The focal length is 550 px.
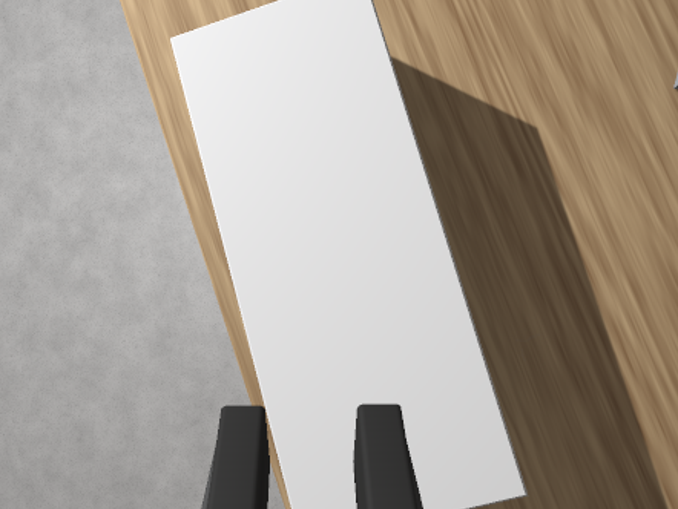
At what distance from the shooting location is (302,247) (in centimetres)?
18.5

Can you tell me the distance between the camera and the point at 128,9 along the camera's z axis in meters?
0.262

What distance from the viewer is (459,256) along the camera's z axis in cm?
23.8

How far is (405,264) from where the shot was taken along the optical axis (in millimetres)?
181

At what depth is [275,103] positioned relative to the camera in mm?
189

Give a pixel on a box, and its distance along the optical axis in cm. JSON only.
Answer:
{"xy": [341, 255], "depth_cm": 18.3}

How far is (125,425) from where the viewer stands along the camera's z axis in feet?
3.853

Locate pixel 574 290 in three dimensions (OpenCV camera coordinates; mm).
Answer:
(98, 15, 233)

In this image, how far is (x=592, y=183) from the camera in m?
0.236

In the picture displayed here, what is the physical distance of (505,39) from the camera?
243mm

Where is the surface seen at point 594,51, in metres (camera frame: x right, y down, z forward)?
(0.110, -0.088, 0.240)
